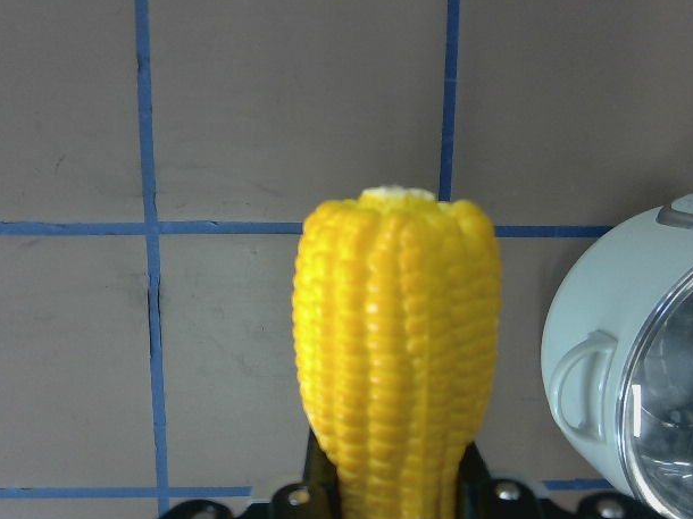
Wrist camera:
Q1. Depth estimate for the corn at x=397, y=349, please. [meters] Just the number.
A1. 0.115

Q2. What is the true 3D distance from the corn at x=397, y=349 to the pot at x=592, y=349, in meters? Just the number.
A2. 0.266

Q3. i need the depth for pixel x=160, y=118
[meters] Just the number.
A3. 0.413

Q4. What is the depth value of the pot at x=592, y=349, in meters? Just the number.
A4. 0.335

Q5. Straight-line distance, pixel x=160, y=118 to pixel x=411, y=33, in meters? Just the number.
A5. 0.208

